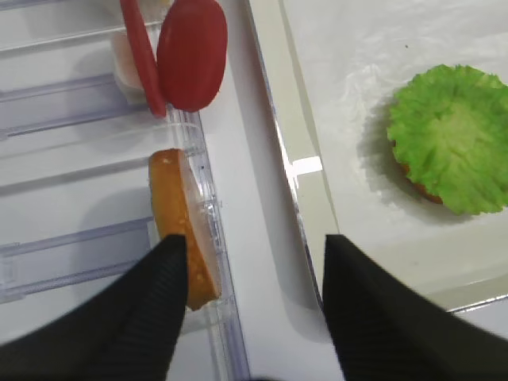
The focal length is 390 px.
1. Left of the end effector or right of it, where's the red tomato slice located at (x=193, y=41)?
left
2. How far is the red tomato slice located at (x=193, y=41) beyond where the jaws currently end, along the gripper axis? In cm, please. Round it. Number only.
17
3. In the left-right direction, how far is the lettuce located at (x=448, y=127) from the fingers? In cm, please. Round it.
right 15
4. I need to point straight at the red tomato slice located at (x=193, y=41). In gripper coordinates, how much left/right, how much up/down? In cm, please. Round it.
left 4 and up 6
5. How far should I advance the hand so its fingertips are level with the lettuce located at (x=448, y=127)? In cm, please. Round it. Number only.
19
